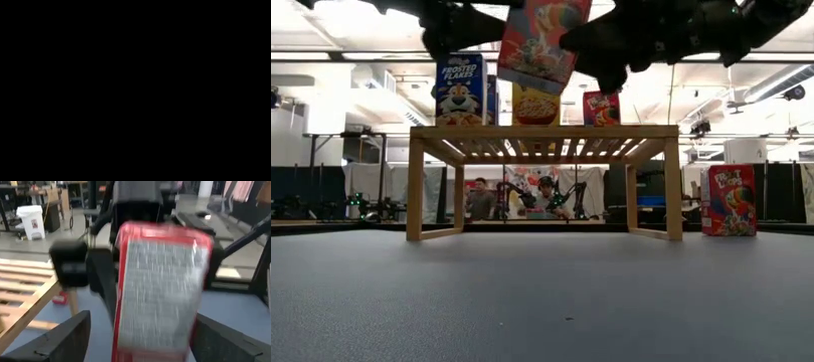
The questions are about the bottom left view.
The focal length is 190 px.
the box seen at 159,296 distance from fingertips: 29 millimeters
